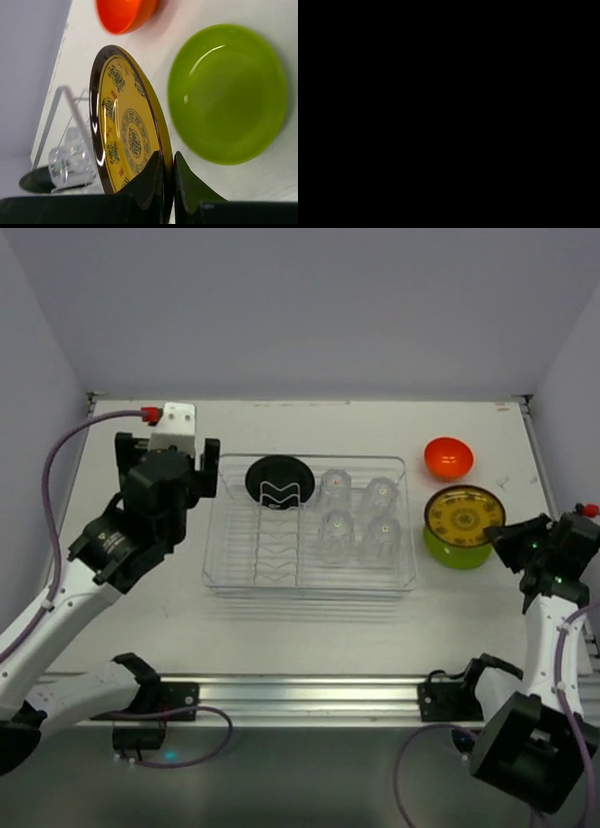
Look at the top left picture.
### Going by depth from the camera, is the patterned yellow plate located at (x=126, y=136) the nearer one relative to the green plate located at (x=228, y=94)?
yep

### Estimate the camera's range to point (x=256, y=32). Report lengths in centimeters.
22.8 cm

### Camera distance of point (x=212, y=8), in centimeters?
26.6 cm

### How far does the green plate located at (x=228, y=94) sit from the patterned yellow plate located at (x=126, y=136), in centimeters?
12.4 cm

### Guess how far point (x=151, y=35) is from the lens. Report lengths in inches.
13.8 in

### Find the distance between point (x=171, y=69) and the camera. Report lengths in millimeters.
299 mm

